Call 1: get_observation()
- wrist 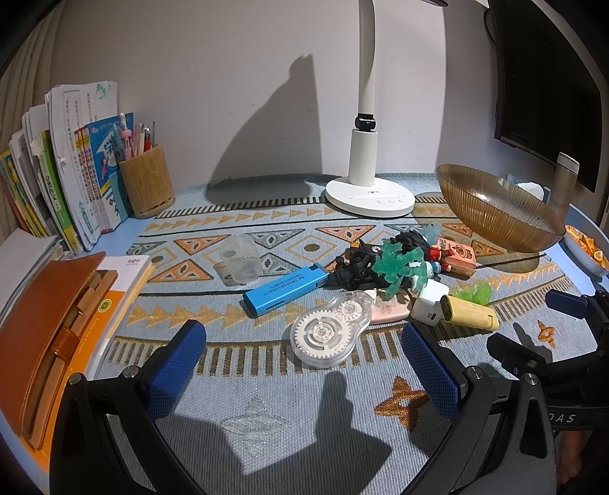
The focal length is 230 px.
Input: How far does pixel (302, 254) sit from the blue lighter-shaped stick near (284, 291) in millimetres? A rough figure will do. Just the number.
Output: 72
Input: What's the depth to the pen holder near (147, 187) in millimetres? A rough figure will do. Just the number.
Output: 340
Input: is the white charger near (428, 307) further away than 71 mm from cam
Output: yes
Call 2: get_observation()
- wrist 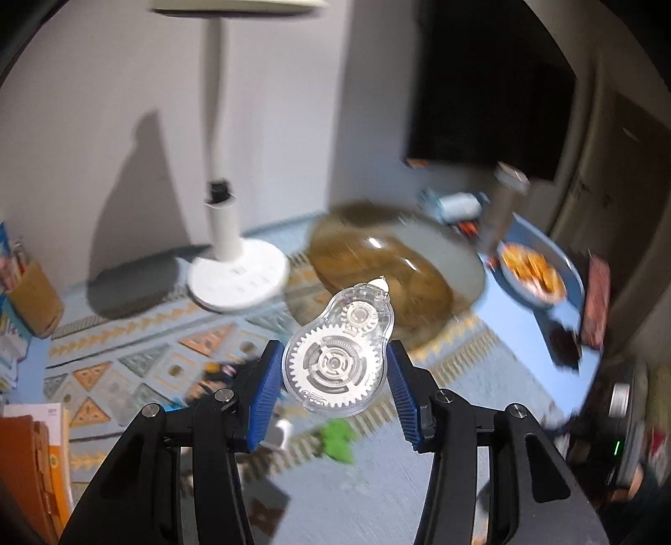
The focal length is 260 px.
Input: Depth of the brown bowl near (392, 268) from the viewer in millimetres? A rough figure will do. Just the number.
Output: 427
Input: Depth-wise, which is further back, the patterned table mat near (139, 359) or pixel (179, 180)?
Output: pixel (179, 180)
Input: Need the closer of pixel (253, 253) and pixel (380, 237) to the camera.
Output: pixel (253, 253)
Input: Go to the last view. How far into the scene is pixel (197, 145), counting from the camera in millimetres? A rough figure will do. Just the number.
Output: 316
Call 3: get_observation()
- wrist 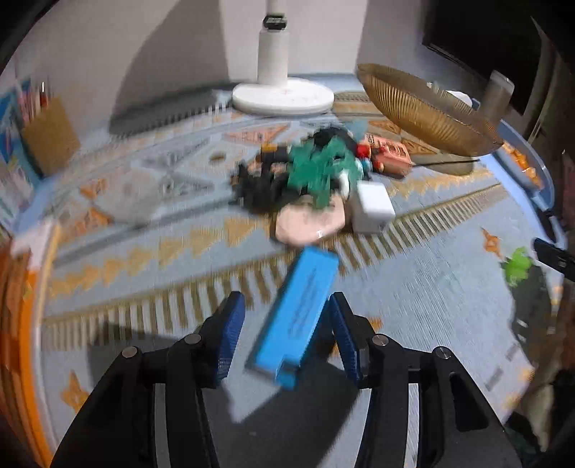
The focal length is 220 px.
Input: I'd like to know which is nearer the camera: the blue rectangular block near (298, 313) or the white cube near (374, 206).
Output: blue rectangular block
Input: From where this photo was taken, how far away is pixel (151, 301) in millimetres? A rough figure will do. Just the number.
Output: 120
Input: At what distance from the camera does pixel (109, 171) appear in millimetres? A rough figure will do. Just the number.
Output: 194
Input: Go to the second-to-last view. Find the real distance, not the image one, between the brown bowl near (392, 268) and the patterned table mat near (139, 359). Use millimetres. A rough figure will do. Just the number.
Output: 412
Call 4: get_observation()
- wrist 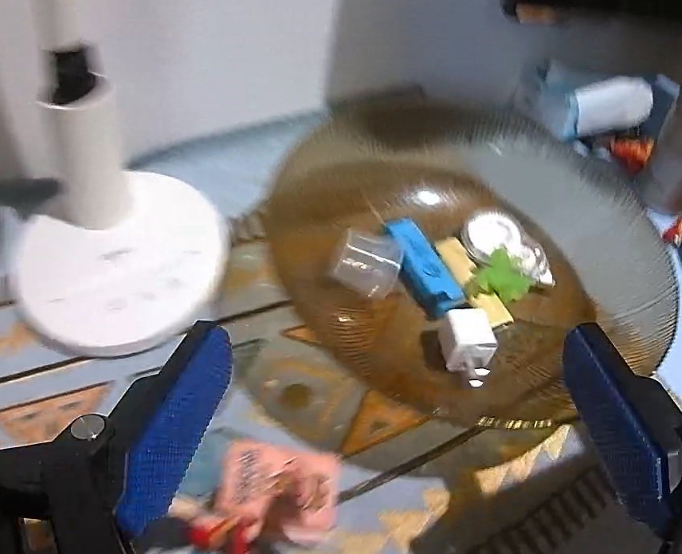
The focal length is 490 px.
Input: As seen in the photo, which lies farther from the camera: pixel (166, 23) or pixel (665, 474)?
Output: pixel (166, 23)
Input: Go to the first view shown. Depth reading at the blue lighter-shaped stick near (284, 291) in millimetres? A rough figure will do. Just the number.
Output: 201
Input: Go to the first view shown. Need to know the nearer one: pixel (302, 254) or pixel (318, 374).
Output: pixel (318, 374)
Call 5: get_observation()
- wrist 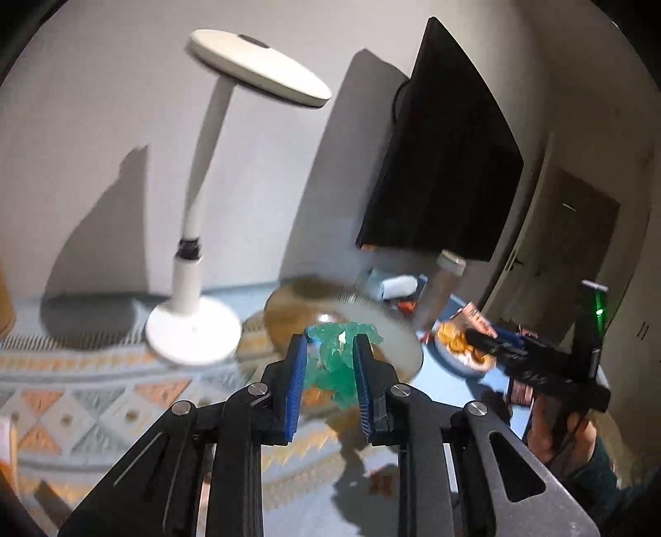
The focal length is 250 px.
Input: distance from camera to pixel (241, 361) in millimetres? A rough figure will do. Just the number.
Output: 351
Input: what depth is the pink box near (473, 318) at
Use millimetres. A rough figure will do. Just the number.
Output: 235
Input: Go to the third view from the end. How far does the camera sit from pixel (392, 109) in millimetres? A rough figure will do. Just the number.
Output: 222
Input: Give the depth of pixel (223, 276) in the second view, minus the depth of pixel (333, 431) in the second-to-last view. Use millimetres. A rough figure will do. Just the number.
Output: 90
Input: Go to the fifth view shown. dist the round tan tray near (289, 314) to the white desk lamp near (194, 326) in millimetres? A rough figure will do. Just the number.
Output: 172
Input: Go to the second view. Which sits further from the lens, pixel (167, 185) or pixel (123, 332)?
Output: pixel (167, 185)
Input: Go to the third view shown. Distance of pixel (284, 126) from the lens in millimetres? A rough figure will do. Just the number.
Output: 243
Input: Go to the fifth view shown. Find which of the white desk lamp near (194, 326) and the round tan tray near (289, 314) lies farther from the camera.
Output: round tan tray
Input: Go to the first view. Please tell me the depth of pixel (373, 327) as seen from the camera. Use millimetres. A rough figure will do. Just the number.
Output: 180
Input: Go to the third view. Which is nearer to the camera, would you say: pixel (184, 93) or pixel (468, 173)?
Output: pixel (468, 173)
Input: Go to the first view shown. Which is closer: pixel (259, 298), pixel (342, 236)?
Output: pixel (259, 298)
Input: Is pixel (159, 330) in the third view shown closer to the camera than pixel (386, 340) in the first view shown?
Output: yes
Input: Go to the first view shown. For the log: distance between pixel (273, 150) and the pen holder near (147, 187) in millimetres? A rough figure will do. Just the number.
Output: 251
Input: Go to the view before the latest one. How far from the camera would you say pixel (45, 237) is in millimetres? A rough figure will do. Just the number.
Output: 311
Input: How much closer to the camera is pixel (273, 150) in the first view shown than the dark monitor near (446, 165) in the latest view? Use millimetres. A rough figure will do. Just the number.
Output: 89
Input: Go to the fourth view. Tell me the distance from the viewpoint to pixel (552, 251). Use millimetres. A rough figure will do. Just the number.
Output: 373
